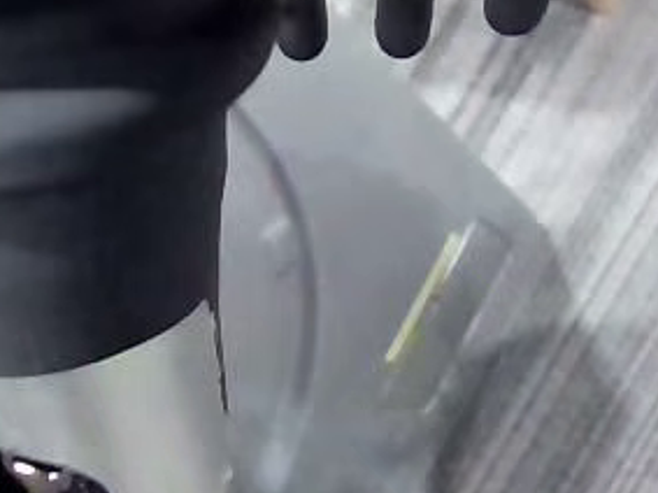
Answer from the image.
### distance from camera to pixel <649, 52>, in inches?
21.4 in

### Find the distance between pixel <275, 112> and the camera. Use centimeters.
31.0 cm

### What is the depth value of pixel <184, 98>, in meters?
0.054 m

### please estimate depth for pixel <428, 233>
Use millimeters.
463 mm

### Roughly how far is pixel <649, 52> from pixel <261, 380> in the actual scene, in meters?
0.400 m

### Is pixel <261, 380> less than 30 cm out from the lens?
No

